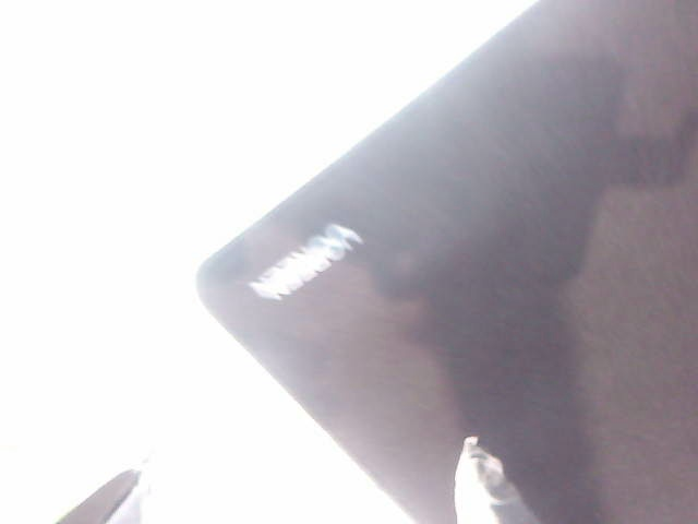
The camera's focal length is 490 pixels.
What depth would a depth sensor at the camera report for point <479, 207> (inches)?
Answer:
5.8 inches
Between point <336, 28> and point <226, 317>, what's closest to the camera?
Answer:
point <336, 28>
Report the depth value at point <585, 54>. Report lengths in inches.
Answer:
5.1 inches
Would you say point <548, 223> sits under 4 inches away from the camera?
Answer:
nope
I'd like the distance from the camera to point <33, 187>. Report lengths in inches.
Answer:
6.0 inches
Determine whether point <133, 252> is located at a distance greater than 10 inches from the camera.
Answer:
nope
Compute the norm of the vector from point <479, 207> to point <336, 28>. Report lengths in inches.
Answer:
2.5 inches
